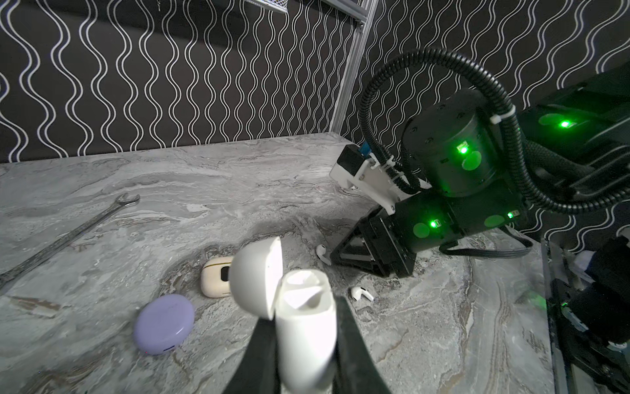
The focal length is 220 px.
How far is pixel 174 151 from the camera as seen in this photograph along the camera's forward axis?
19.58 inches

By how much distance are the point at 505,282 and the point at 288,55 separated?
28.90 inches

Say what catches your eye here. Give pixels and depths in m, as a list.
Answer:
- white charging case [305, 337]: 0.065 m

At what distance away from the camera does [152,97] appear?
482mm

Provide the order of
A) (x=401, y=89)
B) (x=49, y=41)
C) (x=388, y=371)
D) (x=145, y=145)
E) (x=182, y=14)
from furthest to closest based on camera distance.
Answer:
(x=401, y=89), (x=145, y=145), (x=182, y=14), (x=49, y=41), (x=388, y=371)

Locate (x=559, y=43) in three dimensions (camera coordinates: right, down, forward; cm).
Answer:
(56.9, -29.7, 49.8)

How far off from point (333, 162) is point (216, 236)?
0.427 metres

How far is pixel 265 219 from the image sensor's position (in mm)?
387

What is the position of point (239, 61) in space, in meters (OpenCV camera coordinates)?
(-0.186, -0.301, 0.579)

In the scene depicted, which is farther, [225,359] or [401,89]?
[401,89]

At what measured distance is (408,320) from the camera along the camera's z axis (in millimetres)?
292

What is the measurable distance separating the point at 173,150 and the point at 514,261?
30.49 inches

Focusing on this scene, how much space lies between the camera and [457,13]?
2.033 feet

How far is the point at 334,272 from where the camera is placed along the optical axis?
0.328m

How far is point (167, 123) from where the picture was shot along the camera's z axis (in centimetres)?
52.4

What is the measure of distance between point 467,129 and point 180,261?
1.092 feet

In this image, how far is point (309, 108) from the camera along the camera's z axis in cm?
83.3

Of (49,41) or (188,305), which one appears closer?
(188,305)
